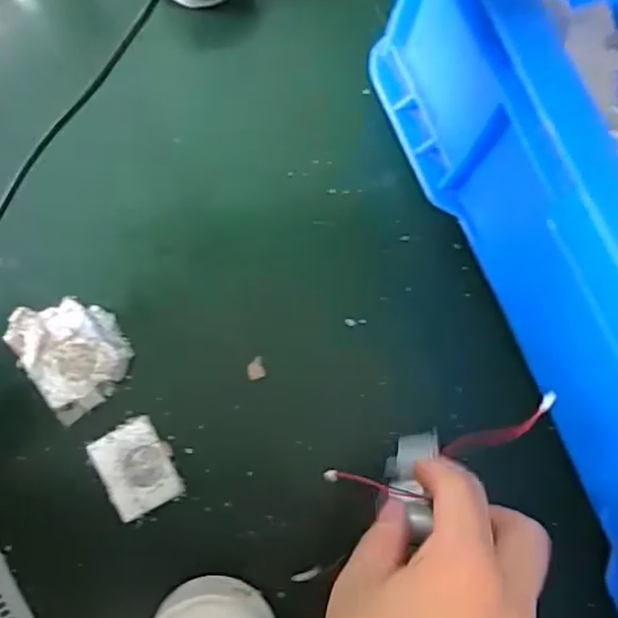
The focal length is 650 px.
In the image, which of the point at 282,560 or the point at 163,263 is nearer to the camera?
the point at 282,560

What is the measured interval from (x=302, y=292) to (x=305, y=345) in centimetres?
3.1

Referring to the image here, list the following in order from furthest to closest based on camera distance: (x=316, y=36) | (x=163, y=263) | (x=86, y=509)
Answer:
(x=316, y=36) → (x=163, y=263) → (x=86, y=509)

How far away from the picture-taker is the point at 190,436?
1.123 ft

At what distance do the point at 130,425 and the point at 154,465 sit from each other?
0.083 ft

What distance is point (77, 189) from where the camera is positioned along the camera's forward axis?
376 mm

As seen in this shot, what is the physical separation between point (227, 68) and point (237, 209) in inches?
3.49

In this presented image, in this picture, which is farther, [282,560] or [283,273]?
[283,273]

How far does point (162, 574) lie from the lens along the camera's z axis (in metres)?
0.322

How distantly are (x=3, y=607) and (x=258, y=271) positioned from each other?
0.738 feet

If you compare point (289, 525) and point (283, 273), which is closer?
point (289, 525)

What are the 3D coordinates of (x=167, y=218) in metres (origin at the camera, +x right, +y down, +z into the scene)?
(-0.083, -0.050, 0.380)

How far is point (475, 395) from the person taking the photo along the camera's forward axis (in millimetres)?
359

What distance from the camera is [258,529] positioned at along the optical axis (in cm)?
33.3

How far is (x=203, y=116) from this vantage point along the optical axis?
0.394 metres

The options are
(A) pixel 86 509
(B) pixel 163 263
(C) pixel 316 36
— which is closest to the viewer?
(A) pixel 86 509

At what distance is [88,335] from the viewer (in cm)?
34.9

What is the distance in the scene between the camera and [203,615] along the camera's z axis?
0.261m

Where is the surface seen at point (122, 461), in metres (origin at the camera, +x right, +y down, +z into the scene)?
(-0.100, 0.082, 0.333)

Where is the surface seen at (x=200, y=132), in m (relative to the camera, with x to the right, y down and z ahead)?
(-0.065, -0.101, 0.391)

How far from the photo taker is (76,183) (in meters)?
0.376

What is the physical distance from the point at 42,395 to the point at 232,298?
0.117 metres

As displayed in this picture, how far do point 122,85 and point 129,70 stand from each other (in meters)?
0.010
